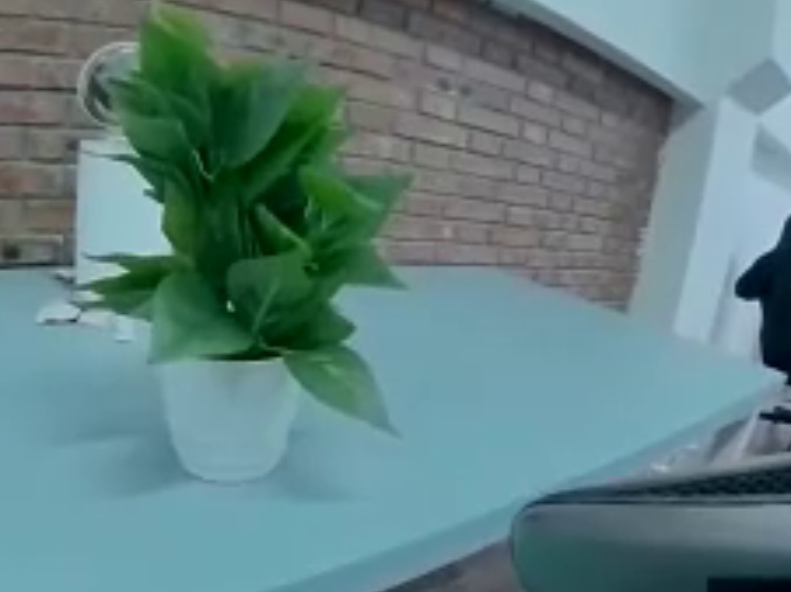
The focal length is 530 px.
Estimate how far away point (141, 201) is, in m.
0.64
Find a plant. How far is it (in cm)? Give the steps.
Position in the image: (236, 222)
Endpoints: (224, 361), (309, 76)
Apparent size = sqrt((309 - 224)**2 + (361 - 76)**2) = 297 px
True size ~ 16.0 cm
Depth = focal length * true size / apparent size = 530 * 16.0 / 297 = 28.6 cm
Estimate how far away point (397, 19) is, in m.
1.00
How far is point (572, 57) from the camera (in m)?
1.31
